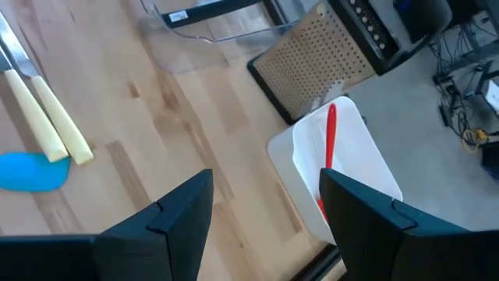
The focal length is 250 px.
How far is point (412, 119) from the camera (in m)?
2.04
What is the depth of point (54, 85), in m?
0.29
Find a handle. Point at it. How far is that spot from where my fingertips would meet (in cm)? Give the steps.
Where the fingertips would meet: at (273, 181), depth ~ 10.9 cm
Handle: at (70, 133), depth ~ 27.9 cm
Forward = object depth - fingertip depth = 27.9 - 10.9 = 17.0 cm
Right of the fingertips ~ -20.8 cm
Down from the fingertips ~ -2.4 cm
Distance = sqrt(forward**2 + right**2 + down**2) = sqrt(17.0**2 + (-20.8)**2 + (-2.4)**2) = 27.0 cm
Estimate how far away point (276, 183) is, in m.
0.39
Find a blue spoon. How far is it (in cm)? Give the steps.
Position in the image: (30, 175)
Edges: (35, 153), (35, 191)
Span in pixels = 191 - 153 = 38 px
Real span ~ 4.0 cm
Distance from the camera = focal length * real span / span in pixels = 250 * 4.0 / 38 = 26.3 cm
